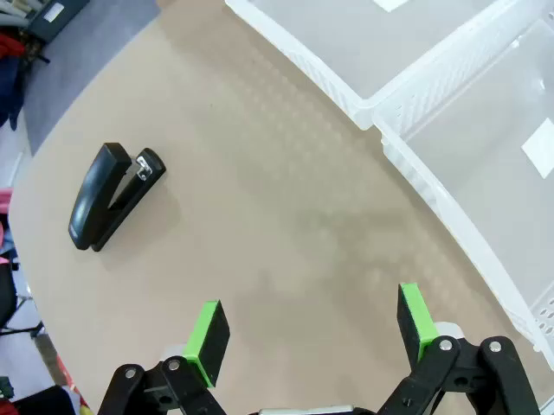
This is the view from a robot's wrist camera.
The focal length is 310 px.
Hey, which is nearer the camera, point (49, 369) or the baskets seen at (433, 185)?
The baskets seen at (433, 185)
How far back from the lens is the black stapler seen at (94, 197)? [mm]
242 millimetres
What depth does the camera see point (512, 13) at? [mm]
166 millimetres
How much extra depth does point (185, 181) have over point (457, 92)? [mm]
55 millimetres
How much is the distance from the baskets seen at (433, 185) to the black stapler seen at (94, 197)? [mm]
259 millimetres
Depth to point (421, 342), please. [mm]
93 millimetres
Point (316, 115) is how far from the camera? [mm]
256 millimetres
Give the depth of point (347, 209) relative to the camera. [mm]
242 millimetres
